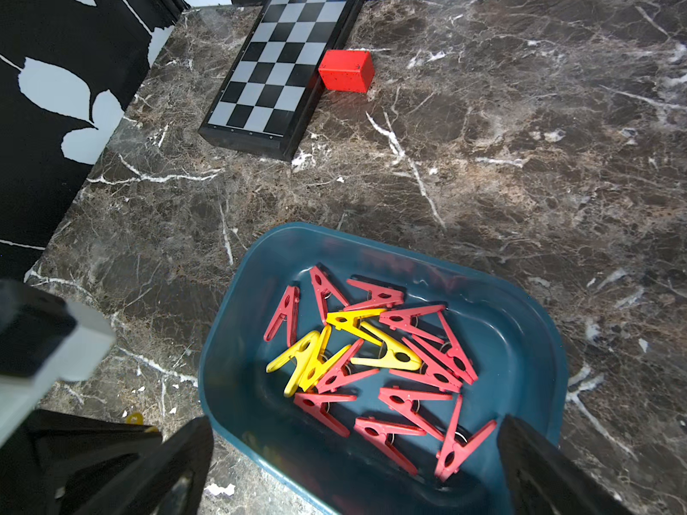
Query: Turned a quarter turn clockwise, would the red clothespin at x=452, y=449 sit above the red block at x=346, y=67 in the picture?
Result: no
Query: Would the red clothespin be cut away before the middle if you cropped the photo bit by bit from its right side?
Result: yes
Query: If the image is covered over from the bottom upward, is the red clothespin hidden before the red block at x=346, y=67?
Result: yes
